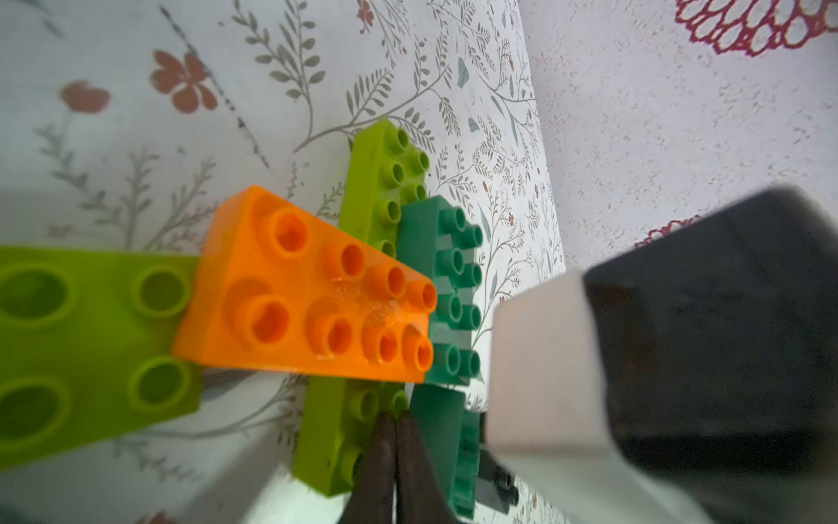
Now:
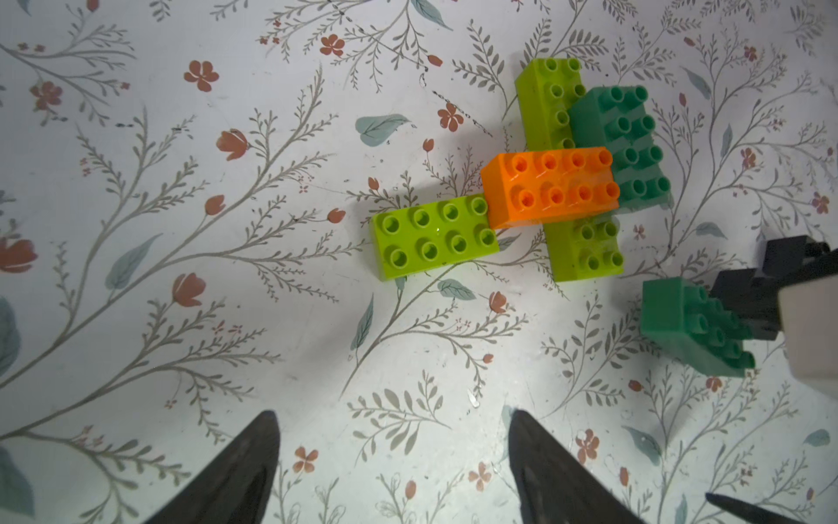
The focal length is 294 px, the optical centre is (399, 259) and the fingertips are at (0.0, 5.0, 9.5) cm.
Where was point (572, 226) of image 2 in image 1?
[348, 385]
